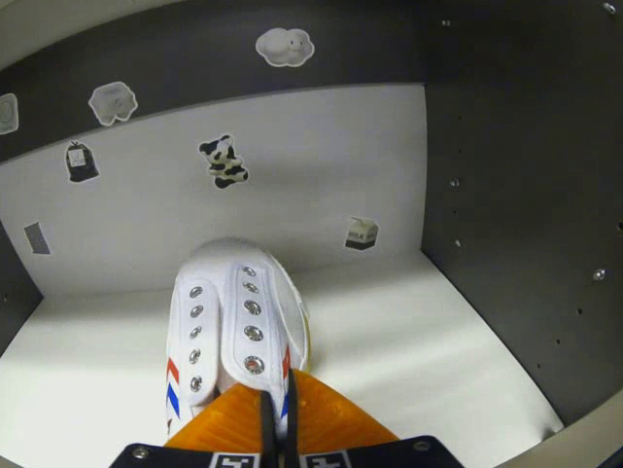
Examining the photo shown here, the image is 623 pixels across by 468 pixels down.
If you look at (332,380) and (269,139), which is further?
(269,139)

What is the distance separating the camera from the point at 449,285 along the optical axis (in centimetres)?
29.8

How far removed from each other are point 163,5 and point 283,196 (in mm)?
245

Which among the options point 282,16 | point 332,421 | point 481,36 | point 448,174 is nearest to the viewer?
point 332,421

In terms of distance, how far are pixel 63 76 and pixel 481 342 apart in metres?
0.47

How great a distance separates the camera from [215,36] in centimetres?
20.5

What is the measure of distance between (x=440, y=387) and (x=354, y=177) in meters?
0.23

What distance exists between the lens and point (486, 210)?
224 millimetres

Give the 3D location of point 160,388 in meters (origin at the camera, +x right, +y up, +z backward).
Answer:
(-0.117, -0.145, -0.199)

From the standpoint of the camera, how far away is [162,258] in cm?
30.6

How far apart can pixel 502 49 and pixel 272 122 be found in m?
0.21

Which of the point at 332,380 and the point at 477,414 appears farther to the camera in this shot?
the point at 332,380

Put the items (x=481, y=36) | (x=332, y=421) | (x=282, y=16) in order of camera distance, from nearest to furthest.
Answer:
(x=332, y=421) < (x=481, y=36) < (x=282, y=16)

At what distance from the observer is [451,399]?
0.18 metres

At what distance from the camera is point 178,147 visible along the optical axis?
0.823 feet

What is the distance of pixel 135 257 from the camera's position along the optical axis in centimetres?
29.9

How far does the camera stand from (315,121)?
0.27 m

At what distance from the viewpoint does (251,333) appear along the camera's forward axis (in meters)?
0.13

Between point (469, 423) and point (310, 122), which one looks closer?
point (469, 423)

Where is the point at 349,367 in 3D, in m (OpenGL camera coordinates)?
(0.032, -0.118, -0.221)

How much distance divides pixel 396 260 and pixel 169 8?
0.38m

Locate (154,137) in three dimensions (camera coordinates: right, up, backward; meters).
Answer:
(-0.141, 0.099, -0.241)

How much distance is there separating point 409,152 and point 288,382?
270 mm
